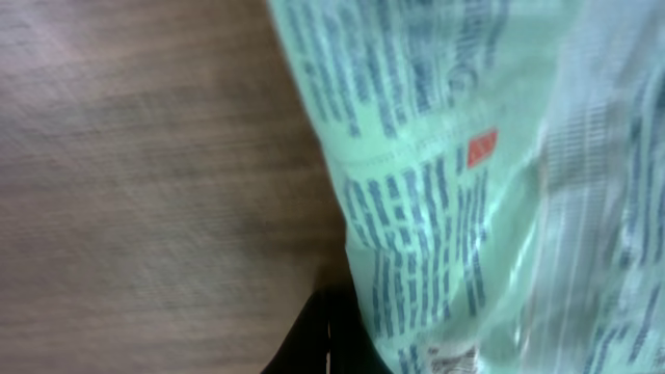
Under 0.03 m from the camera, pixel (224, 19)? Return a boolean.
False
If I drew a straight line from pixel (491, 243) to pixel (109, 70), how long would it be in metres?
About 0.094 m.
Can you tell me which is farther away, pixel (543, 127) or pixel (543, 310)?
Pixel (543, 310).
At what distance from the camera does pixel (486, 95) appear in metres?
Around 0.068 m.
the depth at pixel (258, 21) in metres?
The camera is 0.067 m from pixel (258, 21).
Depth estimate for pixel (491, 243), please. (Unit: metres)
Its depth is about 0.082 m.
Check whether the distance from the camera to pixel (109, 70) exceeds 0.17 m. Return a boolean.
False
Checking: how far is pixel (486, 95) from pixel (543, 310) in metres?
~0.067 m
